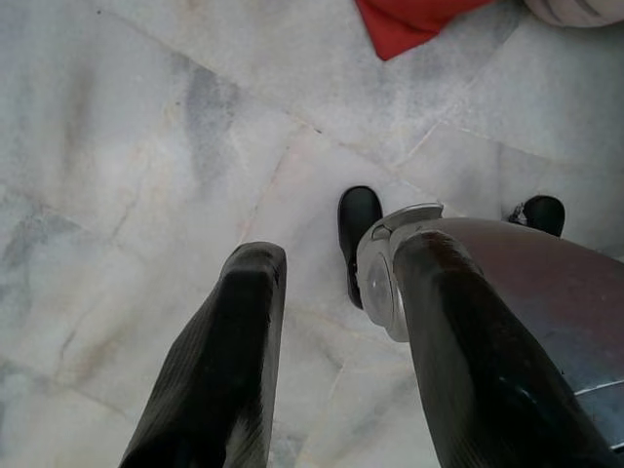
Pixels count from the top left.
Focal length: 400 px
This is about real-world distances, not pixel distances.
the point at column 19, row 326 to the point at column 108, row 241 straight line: 8.7 in
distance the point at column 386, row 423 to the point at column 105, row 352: 19.6 in
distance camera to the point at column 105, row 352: 26.6 in
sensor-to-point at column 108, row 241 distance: 25.4 in
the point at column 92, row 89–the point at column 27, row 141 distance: 5.4 in
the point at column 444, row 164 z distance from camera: 23.9 in
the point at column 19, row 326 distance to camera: 26.4 in
